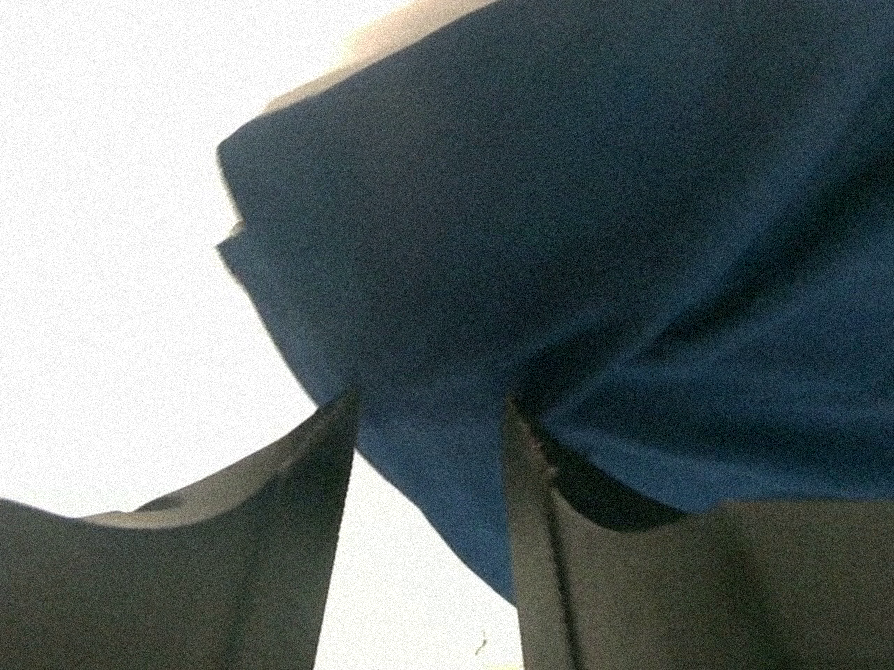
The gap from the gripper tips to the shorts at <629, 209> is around 7.1 centimeters.
